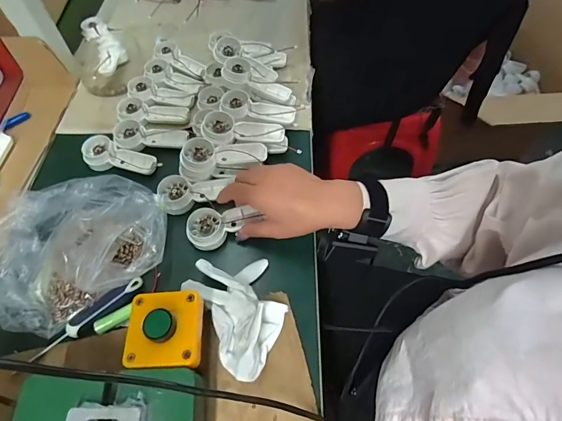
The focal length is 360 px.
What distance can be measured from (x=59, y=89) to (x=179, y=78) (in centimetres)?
21.8

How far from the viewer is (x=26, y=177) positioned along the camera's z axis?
1.653ft

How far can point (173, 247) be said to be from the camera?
0.442 m

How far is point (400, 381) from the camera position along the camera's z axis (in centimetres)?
35.4

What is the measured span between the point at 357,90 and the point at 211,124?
1.726 feet

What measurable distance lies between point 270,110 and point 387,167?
1.796 feet

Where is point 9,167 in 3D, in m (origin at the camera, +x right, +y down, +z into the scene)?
(-0.405, -0.063, 0.498)

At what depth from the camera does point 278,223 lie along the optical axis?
39.0cm

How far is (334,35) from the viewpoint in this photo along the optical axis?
790 mm

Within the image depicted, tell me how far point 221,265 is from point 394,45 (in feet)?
2.102

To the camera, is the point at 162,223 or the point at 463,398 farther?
the point at 162,223

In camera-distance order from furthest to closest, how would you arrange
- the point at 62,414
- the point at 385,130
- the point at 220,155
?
the point at 385,130 > the point at 220,155 > the point at 62,414

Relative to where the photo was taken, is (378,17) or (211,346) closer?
(211,346)

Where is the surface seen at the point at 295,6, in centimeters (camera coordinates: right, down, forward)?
(2.8, -41.9, 71.9)

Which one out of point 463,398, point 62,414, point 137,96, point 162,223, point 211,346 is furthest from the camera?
point 137,96

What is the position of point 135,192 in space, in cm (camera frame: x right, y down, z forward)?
(-19.0, -2.4, 45.3)

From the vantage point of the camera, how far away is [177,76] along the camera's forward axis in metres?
0.583

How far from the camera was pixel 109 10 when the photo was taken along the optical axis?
2.640 feet

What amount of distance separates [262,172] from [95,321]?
0.802 feet

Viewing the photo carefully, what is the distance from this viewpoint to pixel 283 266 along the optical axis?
0.448m

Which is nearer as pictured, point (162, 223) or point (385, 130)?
point (162, 223)

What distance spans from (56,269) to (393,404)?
390 millimetres

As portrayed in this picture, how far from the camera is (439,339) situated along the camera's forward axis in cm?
30.5
